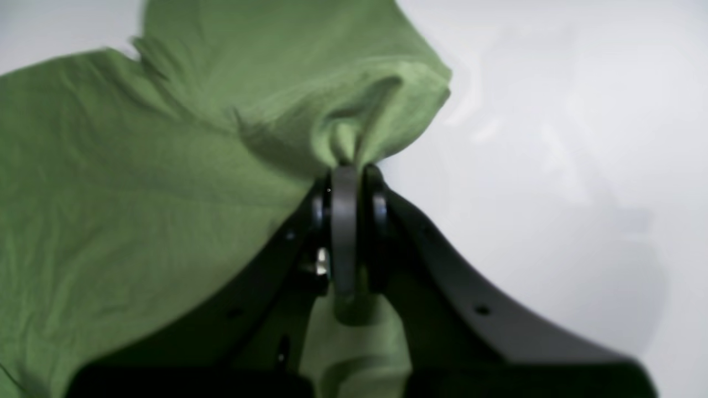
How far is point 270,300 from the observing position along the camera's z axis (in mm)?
60

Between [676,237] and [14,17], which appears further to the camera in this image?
[14,17]

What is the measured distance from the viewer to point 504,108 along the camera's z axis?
180 millimetres

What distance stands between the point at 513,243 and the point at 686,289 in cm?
9.4

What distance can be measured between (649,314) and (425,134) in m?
0.164

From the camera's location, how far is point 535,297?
7.03 inches

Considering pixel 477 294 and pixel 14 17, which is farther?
pixel 14 17

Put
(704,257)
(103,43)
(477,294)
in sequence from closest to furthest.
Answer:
(477,294), (704,257), (103,43)

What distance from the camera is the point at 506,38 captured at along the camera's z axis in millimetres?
178

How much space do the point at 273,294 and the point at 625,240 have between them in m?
0.202

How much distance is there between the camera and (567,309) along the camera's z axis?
176mm

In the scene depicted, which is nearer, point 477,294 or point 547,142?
point 477,294

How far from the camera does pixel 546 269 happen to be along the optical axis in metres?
0.178

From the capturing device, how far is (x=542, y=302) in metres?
0.178

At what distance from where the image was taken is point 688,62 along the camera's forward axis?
0.162 meters

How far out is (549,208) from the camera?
0.581ft

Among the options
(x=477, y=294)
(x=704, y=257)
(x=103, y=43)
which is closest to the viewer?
(x=477, y=294)

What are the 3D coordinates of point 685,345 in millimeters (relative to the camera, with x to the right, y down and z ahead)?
(185, 82, 165)

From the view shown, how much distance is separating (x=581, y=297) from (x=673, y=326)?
50 mm

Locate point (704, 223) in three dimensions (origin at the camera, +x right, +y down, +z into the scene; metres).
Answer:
(0.192, 0.013, 0.163)

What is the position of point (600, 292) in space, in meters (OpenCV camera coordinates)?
(0.142, 0.053, 0.173)

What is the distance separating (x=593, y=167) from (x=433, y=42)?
11.8cm

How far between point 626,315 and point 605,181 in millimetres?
77
